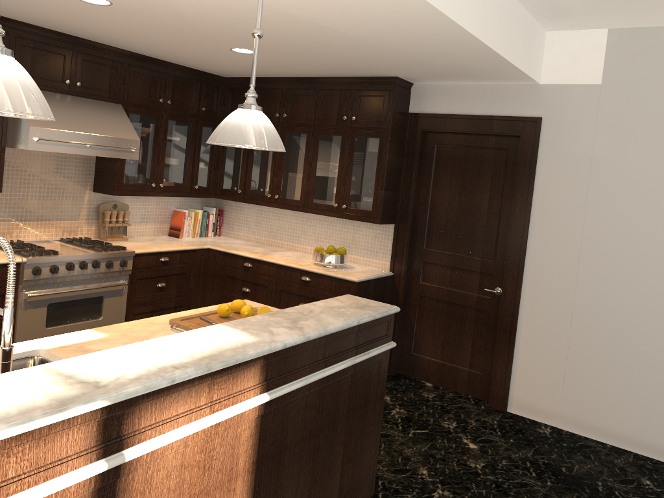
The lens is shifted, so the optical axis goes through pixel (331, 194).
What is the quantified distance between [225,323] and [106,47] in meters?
3.32

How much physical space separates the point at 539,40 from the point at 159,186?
11.5 ft

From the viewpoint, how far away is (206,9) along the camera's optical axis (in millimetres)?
3265

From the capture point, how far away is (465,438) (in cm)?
397

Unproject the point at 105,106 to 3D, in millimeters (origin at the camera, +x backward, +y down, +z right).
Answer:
(-4756, -738, -1883)

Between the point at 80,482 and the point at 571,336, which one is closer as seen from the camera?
the point at 80,482

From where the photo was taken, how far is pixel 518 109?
14.9 feet

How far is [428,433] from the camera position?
13.1ft

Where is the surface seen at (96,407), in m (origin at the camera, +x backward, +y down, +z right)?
(-1.50, 0.56, -0.62)

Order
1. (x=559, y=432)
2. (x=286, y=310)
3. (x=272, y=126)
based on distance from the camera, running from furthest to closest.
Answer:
(x=559, y=432) > (x=286, y=310) > (x=272, y=126)

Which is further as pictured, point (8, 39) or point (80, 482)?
point (8, 39)

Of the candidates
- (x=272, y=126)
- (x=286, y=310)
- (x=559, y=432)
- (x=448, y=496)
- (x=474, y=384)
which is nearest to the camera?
(x=272, y=126)

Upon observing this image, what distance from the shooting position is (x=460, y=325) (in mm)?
4861

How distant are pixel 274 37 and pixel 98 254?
86.4 inches

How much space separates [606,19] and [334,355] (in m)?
3.08

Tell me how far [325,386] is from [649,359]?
108 inches

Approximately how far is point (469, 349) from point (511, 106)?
204 centimetres

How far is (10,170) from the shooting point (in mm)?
4511

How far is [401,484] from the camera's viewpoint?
3297 millimetres

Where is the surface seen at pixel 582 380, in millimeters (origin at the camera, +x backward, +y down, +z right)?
(-4237, 1372, 1855)

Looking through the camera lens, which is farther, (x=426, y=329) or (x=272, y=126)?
(x=426, y=329)

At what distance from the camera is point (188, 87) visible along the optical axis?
5528mm

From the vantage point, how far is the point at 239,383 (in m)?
2.01
